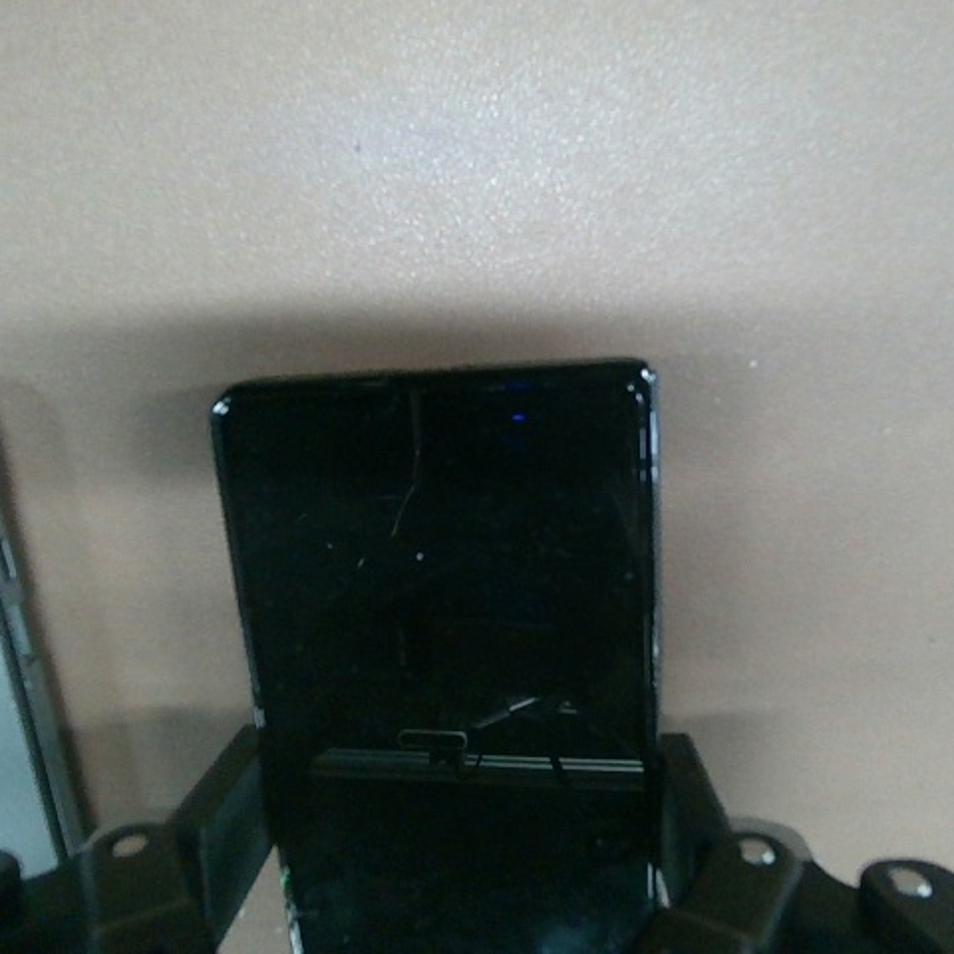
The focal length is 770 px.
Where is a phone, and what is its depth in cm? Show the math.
Location: (442, 531)
Edge pixels: (251, 666), (656, 655)
Apparent span = sqrt((656 - 251)^2 + (666 - 655)^2) = 405 px
True span ≈ 6.8 cm
Depth = focal length * true span / apparent span = 770 * 6.8 / 405 = 12.9 cm
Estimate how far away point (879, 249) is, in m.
0.136
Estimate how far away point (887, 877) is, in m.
0.101
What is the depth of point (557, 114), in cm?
12.9
